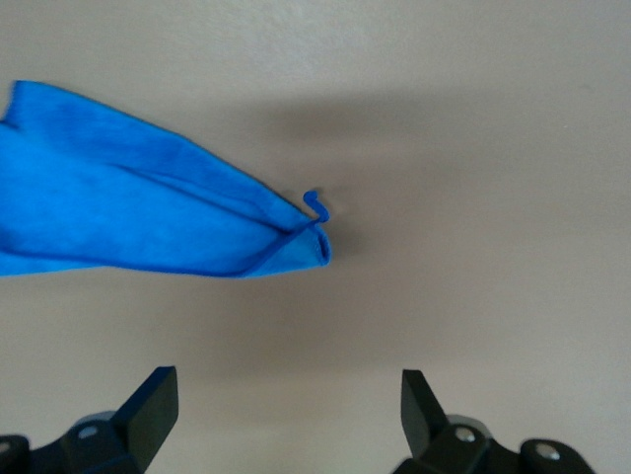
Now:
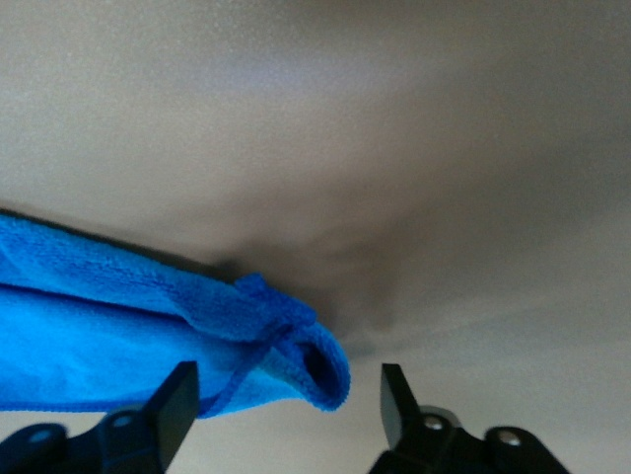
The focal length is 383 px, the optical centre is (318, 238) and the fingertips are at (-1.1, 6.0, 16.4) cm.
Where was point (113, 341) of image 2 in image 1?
[206, 223]
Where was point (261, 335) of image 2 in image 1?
[296, 227]
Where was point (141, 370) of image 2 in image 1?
[211, 243]
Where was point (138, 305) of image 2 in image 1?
[232, 203]
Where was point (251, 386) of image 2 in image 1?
[280, 258]
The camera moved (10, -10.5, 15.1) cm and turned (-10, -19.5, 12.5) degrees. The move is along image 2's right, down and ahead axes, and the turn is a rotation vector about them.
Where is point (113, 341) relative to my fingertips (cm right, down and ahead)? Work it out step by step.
Same point in image 1: (206, 223)
Lens distortion: small
With the camera's turn undone = (206, 223) rotated by (10, 19.5, -12.5) degrees = (330, 167)
Disparity in x = 330 - 113 = 217 px
Pixels from centre = 330 - 318 = 12 px
Depth = (focal length * move right - pixels from centre * move ahead) / disparity = (383 * 10 - 12 * 15.1) / 217 = (3830 - 181.2) / 217 = 3648.8 / 217 = 16.8 cm
Right of the camera = (x - centre x) * depth / focal length = (113 - 318) * 16.8 / 383 = -9.0 cm
Down from the camera = (y - centre y) * depth / focal length = (341 - 238) * 16.8 / 383 = 4.5 cm
Offset = (right, down, depth) - fingertips = (-9.0, 4.5, 16.8) - (-1.1, 6.0, 16.4) = (-7.9, -1.5, 0.4) cm
Between the fingers? no
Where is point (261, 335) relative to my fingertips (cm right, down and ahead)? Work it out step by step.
Same point in image 1: (296, 227)
Lens distortion: small
With the camera's turn undone = (296, 227) rotated by (10, 19.5, -12.5) degrees = (420, 148)
Disparity in y = 148 - 335 = -187 px
Pixels from centre = 148 - 238 = -90 px
Depth = (focal length * move down - pixels from centre * move ahead) / disparity = (383 * (-10.5) - (-90) * 15.1) / (-187) = (-4021.5 - (-1359)) / (-187) = -2662.5 / (-187) = 14.2 cm
Right of the camera = (x - centre x) * depth / focal length = (261 - 318) * 14.2 / 383 = -2.1 cm
Down from the camera = (y - centre y) * depth / focal length = (335 - 238) * 14.2 / 383 = 3.6 cm
Offset = (right, down, depth) - fingertips = (-2.1, 3.6, 14.2) - (-1.1, 6.0, 16.4) = (-1.0, -2.4, -2.2) cm
Between the fingers? no
